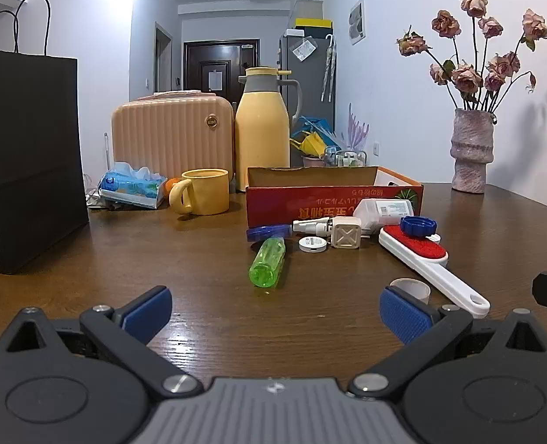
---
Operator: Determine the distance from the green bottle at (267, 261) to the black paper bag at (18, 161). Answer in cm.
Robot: 39.4 cm
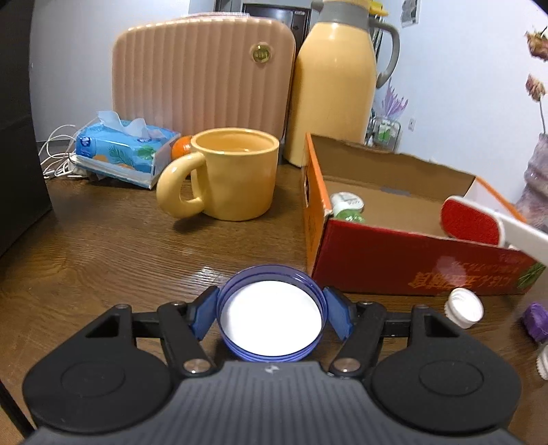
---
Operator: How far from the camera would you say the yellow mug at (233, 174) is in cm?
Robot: 23.7 cm
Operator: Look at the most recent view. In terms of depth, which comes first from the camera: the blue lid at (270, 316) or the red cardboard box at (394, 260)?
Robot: the blue lid
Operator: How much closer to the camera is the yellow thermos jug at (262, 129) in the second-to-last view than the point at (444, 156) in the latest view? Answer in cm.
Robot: 40.8 cm
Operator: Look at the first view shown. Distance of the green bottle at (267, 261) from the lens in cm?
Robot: 37.4 cm
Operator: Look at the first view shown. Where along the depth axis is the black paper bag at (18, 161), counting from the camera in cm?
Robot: 36.8 cm
